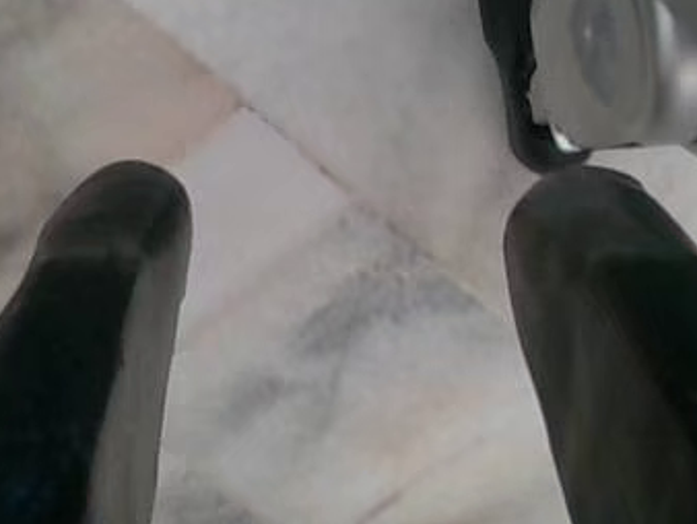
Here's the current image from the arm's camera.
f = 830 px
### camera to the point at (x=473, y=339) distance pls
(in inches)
Approx. 25.1 in

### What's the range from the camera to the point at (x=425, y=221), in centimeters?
Approx. 60.7 cm

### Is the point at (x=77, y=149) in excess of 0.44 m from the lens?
Yes

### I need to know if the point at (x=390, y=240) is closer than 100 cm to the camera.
Yes

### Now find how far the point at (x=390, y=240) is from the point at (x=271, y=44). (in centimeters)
Approx. 16.6 cm

